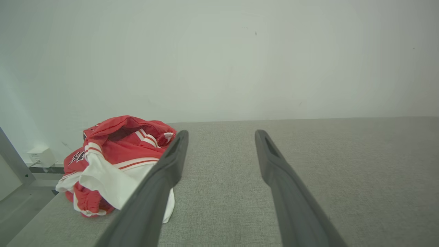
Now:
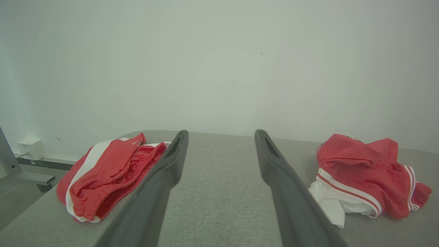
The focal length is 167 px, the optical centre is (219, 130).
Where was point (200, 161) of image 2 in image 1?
[203, 148]
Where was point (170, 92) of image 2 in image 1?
[168, 84]
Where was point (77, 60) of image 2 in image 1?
[72, 63]
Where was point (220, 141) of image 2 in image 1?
[222, 127]
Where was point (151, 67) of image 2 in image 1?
[145, 61]
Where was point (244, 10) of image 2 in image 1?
out of view
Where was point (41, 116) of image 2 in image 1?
[46, 124]
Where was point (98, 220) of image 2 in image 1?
[104, 213]
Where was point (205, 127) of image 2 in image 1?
[207, 116]
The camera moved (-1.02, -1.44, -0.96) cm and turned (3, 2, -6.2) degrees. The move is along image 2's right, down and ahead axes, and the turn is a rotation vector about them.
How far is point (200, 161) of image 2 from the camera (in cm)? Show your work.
In image 1: (203, 148)
Lens distortion: small
With the camera's turn undone = (203, 148) rotated by (-3, -2, 6.2) degrees = (195, 155)
Parallax in y = 155 - 161 = -6 px, too small to triangulate
Depth ≈ 36.1 cm
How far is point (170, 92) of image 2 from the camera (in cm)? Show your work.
In image 1: (168, 84)
Lens distortion: small
With the camera's turn undone = (168, 84) rotated by (-3, -2, 6.2) degrees = (167, 87)
Parallax in y = 87 - 92 = -5 px, too small to triangulate
Depth ≈ 62.7 cm
